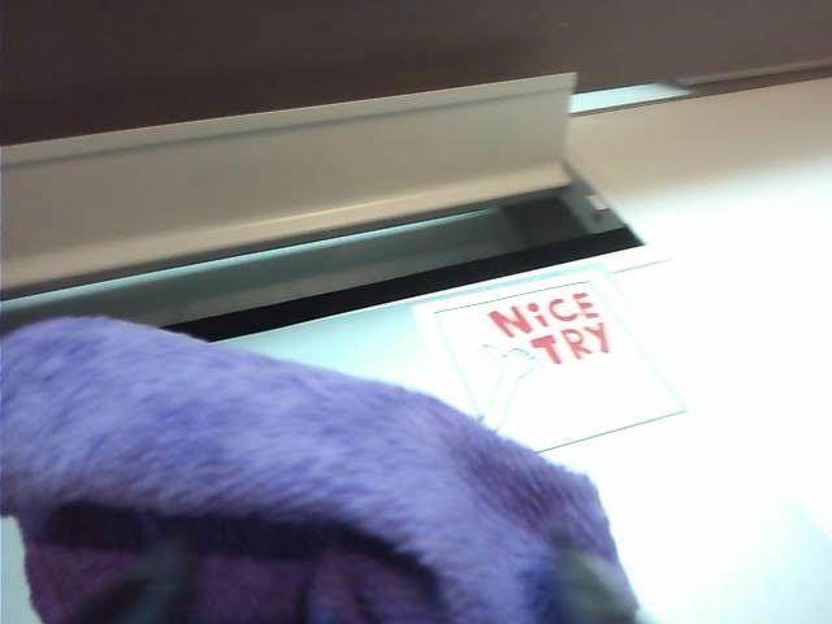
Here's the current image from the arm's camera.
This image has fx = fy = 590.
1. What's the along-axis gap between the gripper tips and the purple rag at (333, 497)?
Approx. 0.3in
